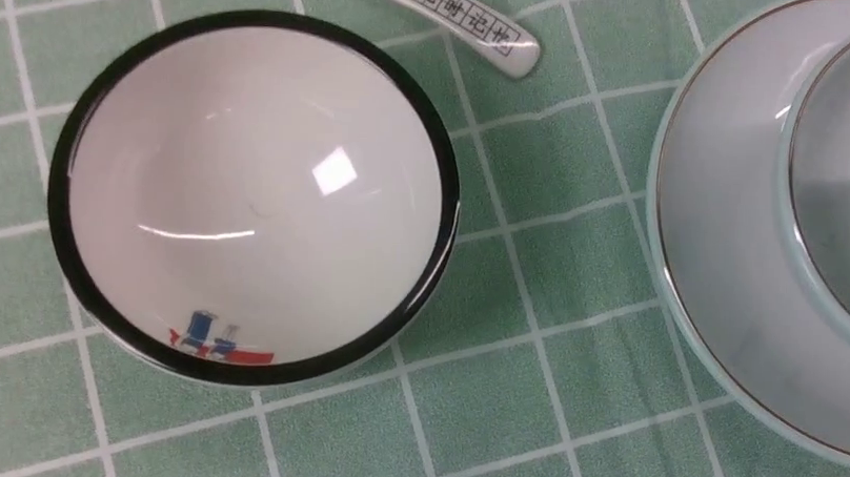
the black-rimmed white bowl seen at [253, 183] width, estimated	11.3 centimeters
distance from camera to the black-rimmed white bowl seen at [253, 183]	29.9 centimeters
